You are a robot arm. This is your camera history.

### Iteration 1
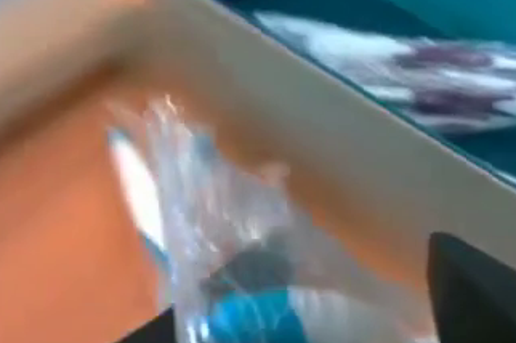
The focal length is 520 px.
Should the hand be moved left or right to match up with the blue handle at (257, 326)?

Left


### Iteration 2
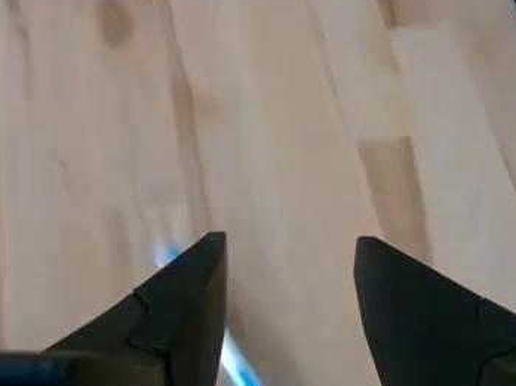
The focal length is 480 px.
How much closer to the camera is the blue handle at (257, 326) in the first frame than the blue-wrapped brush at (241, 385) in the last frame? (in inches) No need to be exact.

5 in


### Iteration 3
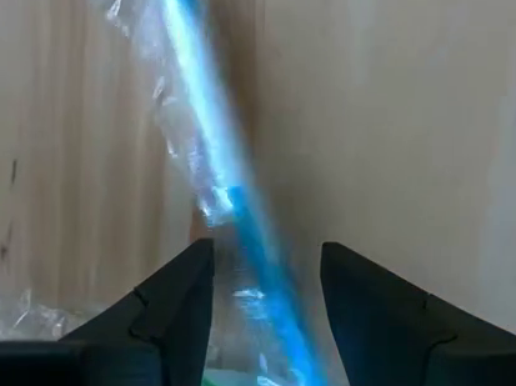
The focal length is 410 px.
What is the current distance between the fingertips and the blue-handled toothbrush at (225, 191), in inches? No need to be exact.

1 in


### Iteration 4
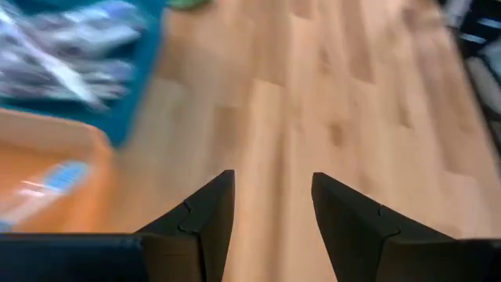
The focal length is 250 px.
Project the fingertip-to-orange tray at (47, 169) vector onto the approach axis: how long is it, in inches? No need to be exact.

4 in


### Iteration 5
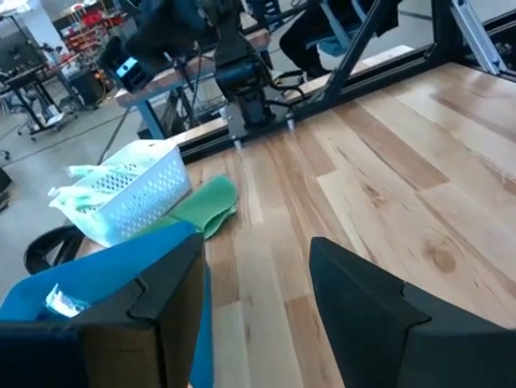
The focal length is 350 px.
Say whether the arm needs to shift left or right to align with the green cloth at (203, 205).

Left

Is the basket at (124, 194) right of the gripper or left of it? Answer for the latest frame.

Left

